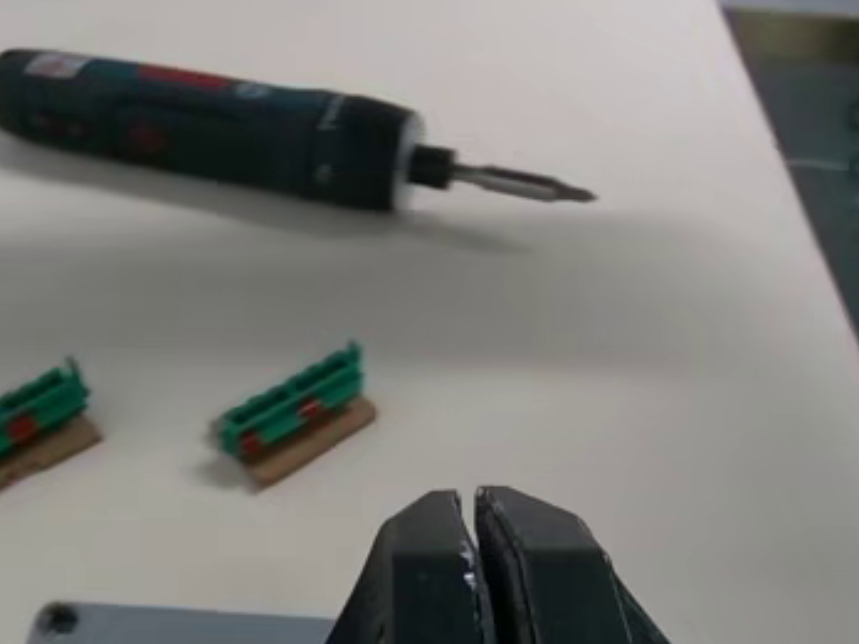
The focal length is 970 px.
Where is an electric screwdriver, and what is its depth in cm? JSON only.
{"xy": [334, 149], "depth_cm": 34.3}
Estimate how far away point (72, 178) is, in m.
0.385
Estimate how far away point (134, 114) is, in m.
0.365
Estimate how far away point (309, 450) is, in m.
0.288
